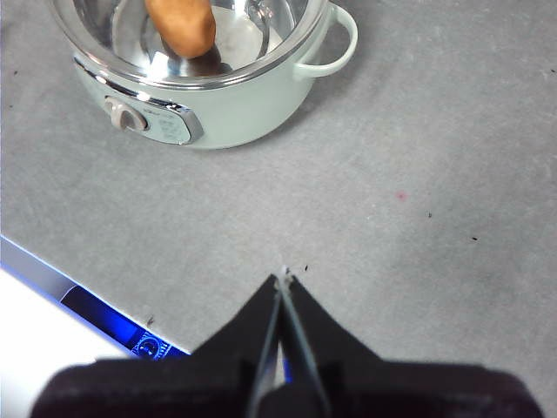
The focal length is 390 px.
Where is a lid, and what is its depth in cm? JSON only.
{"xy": [259, 32], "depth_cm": 45.5}
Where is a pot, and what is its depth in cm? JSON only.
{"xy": [221, 99], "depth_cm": 32.3}
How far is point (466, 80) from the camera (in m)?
0.48
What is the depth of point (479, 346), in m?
0.40
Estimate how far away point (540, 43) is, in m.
0.50
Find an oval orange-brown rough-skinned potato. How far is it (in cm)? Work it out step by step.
Location: (184, 22)
Opposite edges: (157, 29), (215, 29)
Apparent size = 215 - 157 = 58 px
Actual size ~ 5.3 cm
Depth = focal length * actual size / apparent size = 390 * 5.3 / 58 = 35.6 cm
